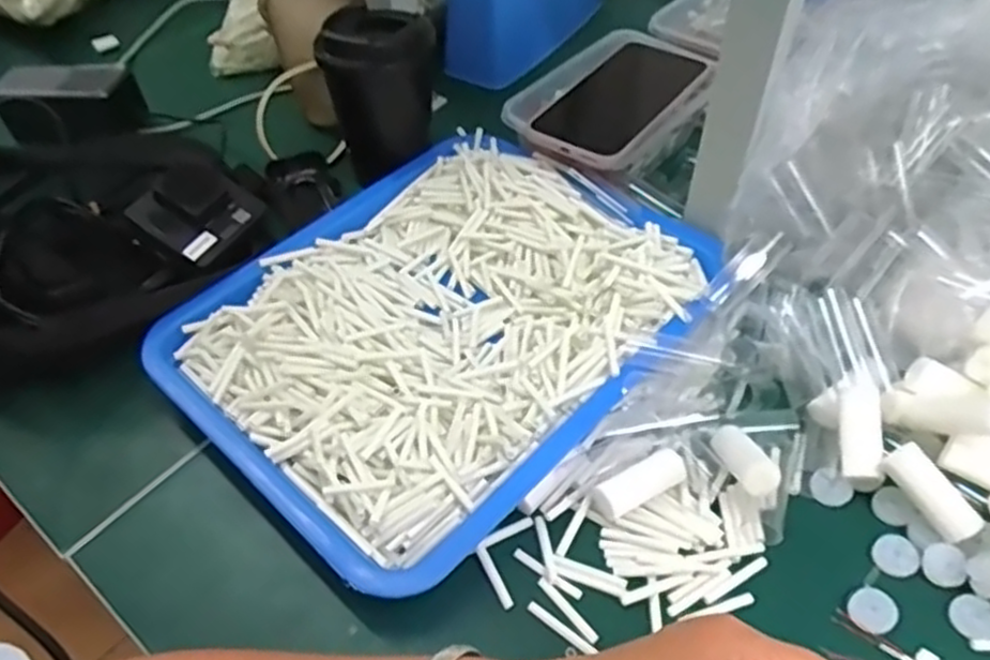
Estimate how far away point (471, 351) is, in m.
0.479
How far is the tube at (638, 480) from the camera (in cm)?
40.5
